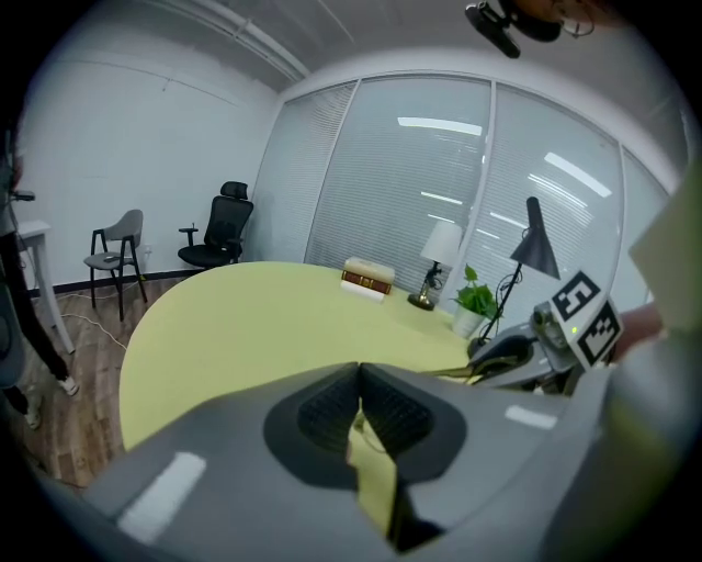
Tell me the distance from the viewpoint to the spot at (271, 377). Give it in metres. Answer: Looks like 0.193 m.
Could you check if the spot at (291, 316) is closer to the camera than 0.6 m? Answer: Yes.
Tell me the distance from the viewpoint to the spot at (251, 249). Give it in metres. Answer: Looks like 1.777 m.
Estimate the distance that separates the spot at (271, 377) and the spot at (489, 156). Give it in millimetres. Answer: I'd say 1325 mm.
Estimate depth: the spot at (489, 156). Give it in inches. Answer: About 26.2 in from the camera.
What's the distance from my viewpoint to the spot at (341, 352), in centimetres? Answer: Maybe 28.6 cm.
